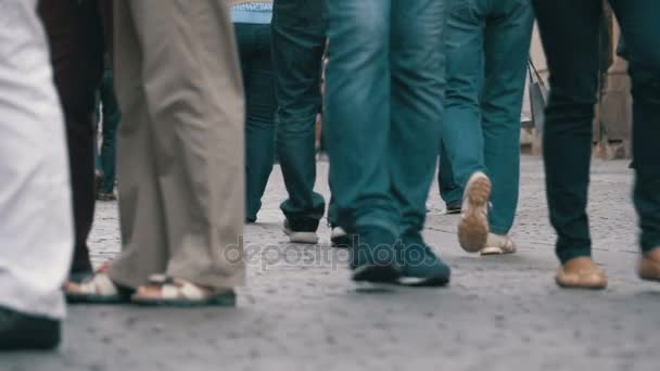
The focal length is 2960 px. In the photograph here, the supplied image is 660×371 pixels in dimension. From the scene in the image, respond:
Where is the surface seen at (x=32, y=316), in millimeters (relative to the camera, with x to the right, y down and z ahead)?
(-593, 260, 5898)

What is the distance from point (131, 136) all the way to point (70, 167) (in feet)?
1.64

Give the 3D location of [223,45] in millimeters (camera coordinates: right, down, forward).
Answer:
(-276, -363, 7645)

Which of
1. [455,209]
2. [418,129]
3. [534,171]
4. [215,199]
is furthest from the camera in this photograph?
[534,171]

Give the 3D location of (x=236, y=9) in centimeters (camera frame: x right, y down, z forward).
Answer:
(-46, -87, 1466)

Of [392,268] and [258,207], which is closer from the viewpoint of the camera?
[392,268]

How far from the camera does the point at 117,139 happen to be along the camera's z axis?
7.90m

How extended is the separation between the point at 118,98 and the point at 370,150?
39.7 inches

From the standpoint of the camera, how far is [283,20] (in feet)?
41.2

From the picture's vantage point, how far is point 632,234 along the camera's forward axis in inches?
525

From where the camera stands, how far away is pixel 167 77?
7.48 m

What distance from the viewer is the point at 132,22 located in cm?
782

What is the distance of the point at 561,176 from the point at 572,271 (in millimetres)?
324

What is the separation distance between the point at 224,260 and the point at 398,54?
151cm

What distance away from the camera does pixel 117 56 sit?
7836mm

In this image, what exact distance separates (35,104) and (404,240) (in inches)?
109

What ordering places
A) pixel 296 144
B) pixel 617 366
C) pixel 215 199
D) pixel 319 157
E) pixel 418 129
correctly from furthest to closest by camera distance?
pixel 319 157 > pixel 296 144 > pixel 418 129 > pixel 215 199 > pixel 617 366

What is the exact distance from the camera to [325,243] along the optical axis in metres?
12.9

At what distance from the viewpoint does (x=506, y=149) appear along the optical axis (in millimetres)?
12117

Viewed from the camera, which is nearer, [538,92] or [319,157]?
[538,92]

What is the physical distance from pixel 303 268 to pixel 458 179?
244 centimetres

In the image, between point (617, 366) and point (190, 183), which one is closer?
point (617, 366)

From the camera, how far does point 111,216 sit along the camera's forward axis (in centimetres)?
1661
